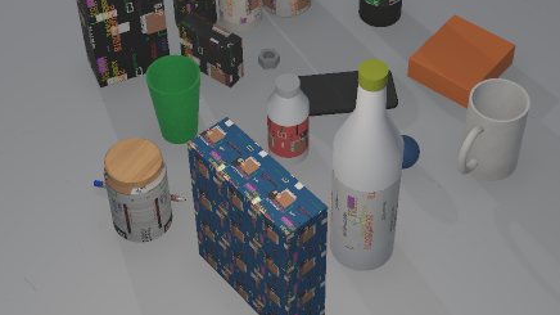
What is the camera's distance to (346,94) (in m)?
1.584

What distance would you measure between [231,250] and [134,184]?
13.5 centimetres

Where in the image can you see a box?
(260, 228)

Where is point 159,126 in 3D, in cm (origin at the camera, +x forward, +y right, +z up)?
(153.5, -15.5, 4.0)

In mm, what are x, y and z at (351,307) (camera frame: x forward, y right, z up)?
(1380, 82, -173)

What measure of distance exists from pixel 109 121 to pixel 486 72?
0.498m

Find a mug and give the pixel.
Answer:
(493, 138)

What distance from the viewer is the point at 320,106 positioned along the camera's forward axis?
1571mm

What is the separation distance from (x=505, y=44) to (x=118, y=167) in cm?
56.4

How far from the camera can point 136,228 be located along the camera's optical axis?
4.636ft

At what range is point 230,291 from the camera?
4.581 feet

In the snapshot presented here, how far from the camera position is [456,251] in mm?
1430

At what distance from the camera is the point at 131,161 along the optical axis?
1369 mm

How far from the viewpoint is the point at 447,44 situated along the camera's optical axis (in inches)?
63.09

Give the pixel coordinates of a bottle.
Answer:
[288,121]

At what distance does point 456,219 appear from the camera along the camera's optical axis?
1.460m
